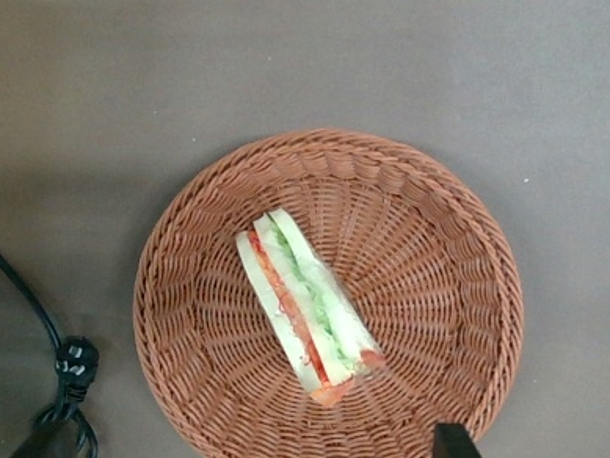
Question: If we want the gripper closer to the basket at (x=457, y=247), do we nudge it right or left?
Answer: right

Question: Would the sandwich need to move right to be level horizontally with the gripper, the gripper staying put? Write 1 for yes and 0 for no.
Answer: 0

